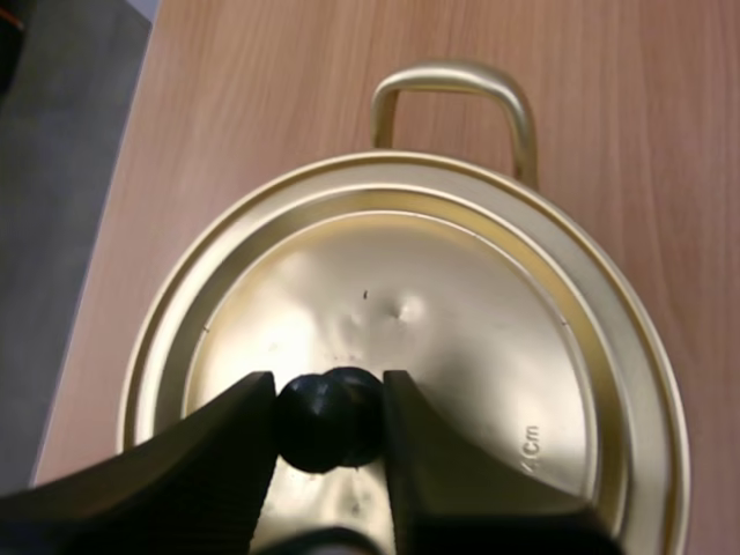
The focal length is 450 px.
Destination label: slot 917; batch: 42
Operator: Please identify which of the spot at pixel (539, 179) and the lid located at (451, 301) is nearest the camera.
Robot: lid located at (451, 301)
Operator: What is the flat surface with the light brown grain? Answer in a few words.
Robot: A wooden table
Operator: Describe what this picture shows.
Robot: A gripper is reaching over a round, gold-coloured metal pot with a loop handle, resting on a wooden table.
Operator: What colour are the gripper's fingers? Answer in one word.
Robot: Black
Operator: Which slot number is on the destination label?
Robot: The destination label says slot 917.
